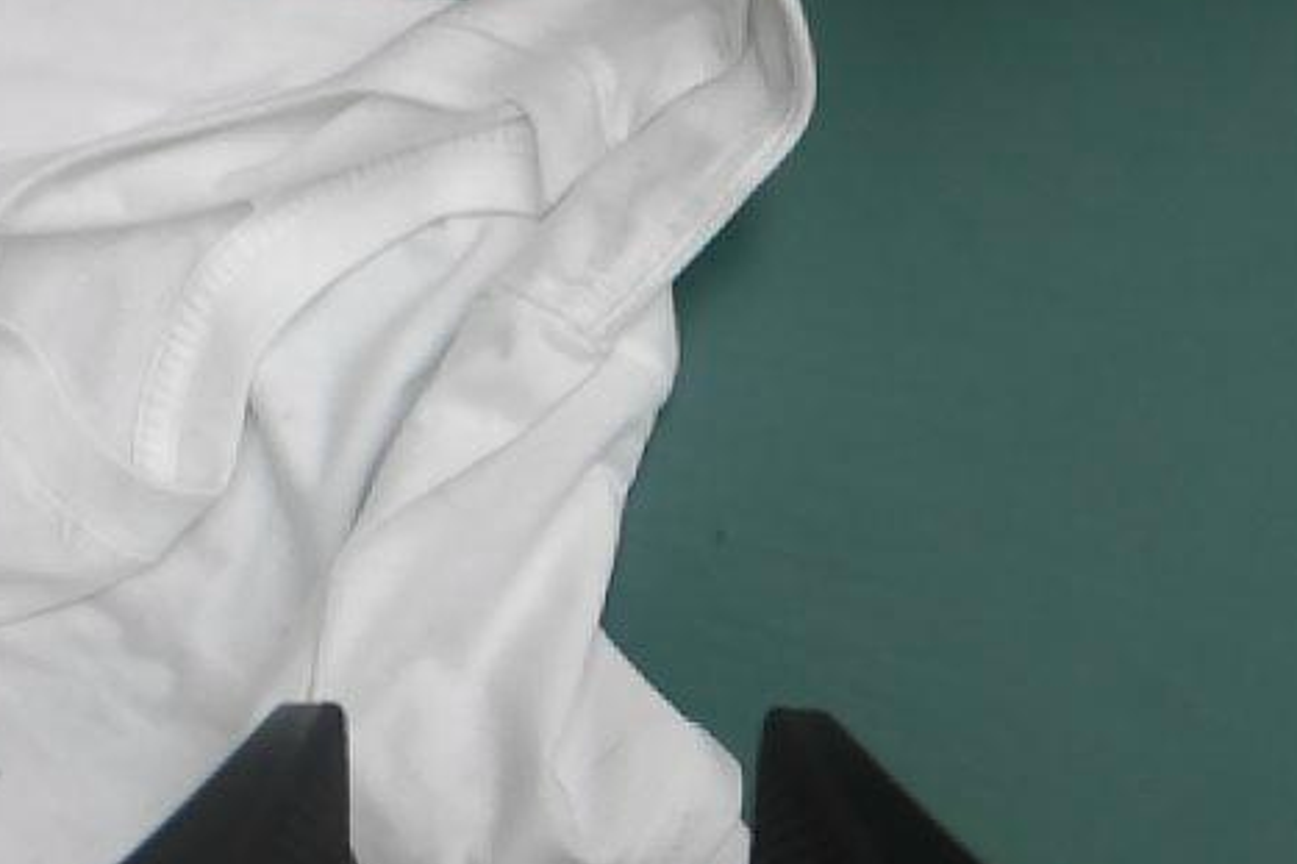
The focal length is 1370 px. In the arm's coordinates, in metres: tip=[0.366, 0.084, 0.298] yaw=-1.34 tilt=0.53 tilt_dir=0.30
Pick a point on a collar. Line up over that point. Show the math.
Collar: pixel (220, 329)
Spot straight below the gripper: (568, 725)
Error right in the image ≈ -0.091 m
Error up in the image ≈ 0.097 m
Image right, in the arm's axes = (cos(yaw), sin(yaw)) = (cos(-1.34), sin(-1.34)) = (0.229, -0.973)
Image up, in the arm's axes = (-sin(yaw), cos(yaw)) = (0.973, 0.229)
Move = error right * image right + error up * image up = -0.091 * (0.229, -0.973) + 0.097 * (0.973, 0.229) = (0.074, 0.111) m
Target = tip + move = (0.366, 0.084) + (0.074, 0.111) = (0.440, 0.195) m
Length of the move = sqrt(0.074^2 + 0.111^2) = 0.133 m
Lined up to begin with (within 0.02 m)? 0.133 >= 0.02, so no
